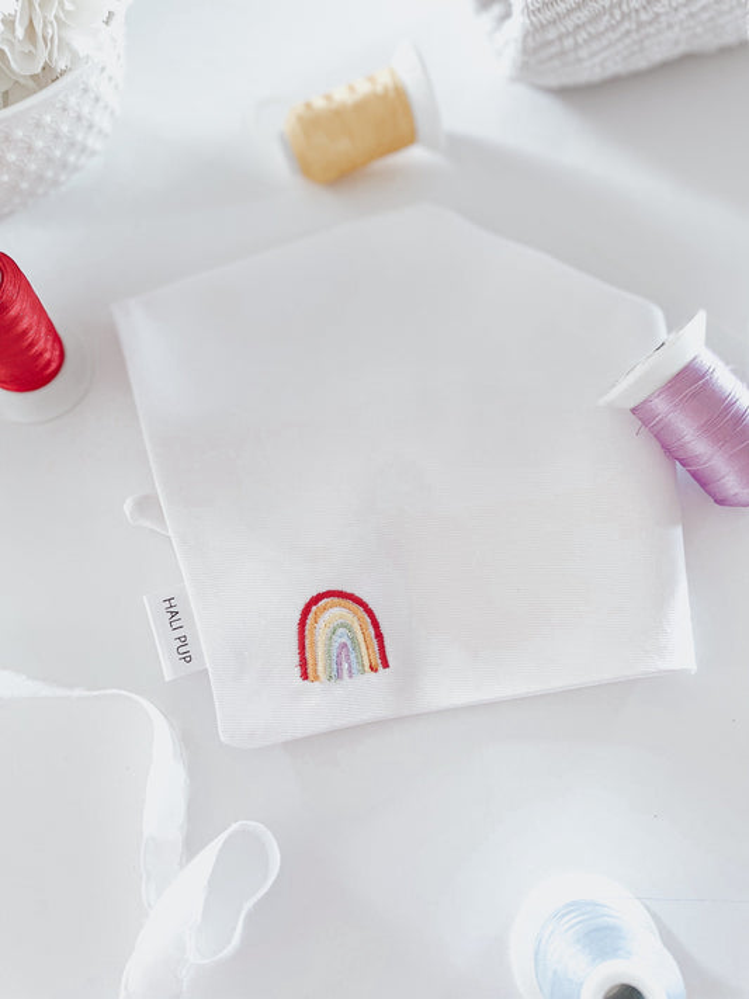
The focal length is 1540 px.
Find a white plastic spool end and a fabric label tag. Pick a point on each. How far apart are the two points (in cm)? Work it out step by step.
White plastic spool end: pixel (419, 94), depth ≈ 51.1 cm
Fabric label tag: pixel (174, 632), depth ≈ 50.4 cm
Offset across the image ≈ 19.6 cm
Depth offset = 51.1 − 50.4 = 0.7 cm
Straight-line distance = √(offset across the image² + depth offset²) = √(19.6² + 0.7²) = 19.6 cm
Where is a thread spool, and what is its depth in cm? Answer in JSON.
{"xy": [363, 120], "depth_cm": 51.2}
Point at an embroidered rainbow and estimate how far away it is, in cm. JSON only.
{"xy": [339, 638], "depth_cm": 49.9}
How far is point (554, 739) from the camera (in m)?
0.508
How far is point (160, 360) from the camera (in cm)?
51.3
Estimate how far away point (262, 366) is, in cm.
51.3
